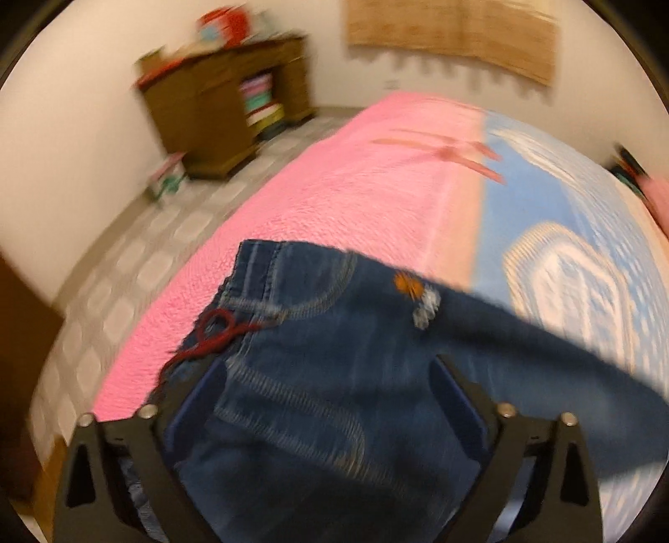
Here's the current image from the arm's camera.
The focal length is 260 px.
**Distance from camera: which is greater, the brown desk or point [328, 242]? Write "NOT_FOUND" for anything that's not in the picture.**
The brown desk.

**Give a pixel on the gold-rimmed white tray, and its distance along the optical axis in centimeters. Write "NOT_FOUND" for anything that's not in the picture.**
NOT_FOUND

**Depth estimate for point [368, 285], please.**
23.4 cm.

